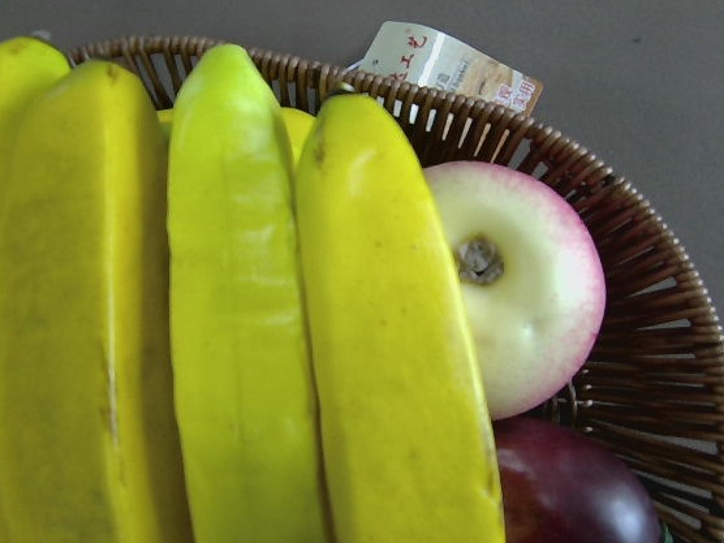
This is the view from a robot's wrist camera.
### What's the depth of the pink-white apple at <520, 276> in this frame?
16.2 cm

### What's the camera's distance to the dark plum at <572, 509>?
17.1 cm

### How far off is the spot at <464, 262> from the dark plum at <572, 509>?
7.8 cm

